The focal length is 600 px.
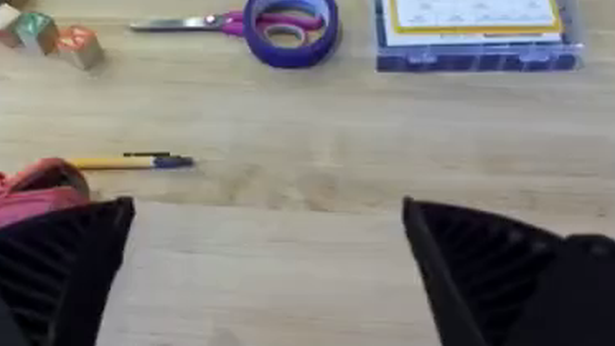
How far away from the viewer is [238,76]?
60.4 centimetres

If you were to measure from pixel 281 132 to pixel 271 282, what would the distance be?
0.149m

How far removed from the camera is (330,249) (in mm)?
503

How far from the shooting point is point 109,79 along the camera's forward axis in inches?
23.79

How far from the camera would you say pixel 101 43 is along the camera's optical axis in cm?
63.2

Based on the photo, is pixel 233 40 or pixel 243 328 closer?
pixel 243 328

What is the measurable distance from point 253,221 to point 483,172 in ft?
0.677

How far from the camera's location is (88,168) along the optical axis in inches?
21.45

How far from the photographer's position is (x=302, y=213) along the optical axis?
0.521 meters

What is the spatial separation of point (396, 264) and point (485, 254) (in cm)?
35.2

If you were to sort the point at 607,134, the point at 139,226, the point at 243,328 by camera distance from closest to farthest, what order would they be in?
1. the point at 243,328
2. the point at 139,226
3. the point at 607,134

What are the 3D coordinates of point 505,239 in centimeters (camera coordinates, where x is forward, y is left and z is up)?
(15.2, -4.8, -1.6)

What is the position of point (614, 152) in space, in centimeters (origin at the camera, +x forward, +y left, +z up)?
(55.2, -26.8, 1.9)

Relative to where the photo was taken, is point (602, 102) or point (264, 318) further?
point (602, 102)

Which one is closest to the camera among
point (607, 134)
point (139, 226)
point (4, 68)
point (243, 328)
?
point (243, 328)

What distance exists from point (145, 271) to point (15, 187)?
4.85 inches

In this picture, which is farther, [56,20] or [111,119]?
[56,20]

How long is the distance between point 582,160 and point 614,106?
74 millimetres

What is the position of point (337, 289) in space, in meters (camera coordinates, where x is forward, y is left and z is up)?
(0.485, -0.023, -0.092)

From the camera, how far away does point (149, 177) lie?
542 millimetres

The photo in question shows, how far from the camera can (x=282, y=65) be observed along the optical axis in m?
0.605

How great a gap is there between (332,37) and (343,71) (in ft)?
0.119

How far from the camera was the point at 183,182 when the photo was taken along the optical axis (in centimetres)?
53.8
